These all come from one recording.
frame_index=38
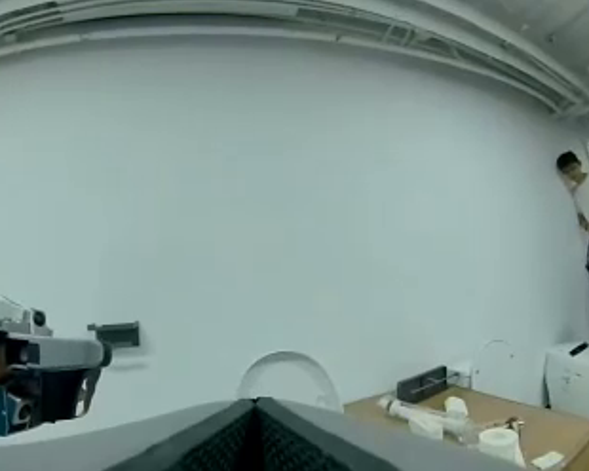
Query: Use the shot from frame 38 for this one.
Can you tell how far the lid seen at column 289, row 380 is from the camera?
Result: around 0.86 m
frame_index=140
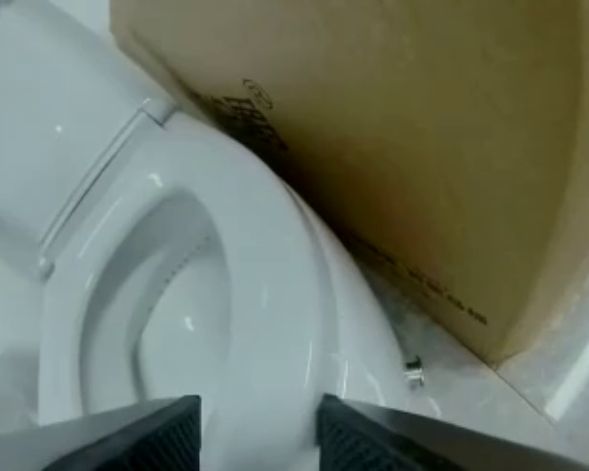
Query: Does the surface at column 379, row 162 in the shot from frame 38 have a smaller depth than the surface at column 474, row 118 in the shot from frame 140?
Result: no
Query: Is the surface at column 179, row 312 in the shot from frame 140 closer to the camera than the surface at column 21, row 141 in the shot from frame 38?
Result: yes
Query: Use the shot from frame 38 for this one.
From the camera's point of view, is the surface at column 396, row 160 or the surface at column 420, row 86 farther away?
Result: the surface at column 420, row 86
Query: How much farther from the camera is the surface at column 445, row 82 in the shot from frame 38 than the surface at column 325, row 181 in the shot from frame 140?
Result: 1.53 m
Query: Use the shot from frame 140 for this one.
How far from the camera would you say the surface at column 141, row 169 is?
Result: around 0.36 m
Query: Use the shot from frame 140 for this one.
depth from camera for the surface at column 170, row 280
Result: around 0.44 m
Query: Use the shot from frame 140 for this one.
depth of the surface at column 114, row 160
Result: around 0.41 m
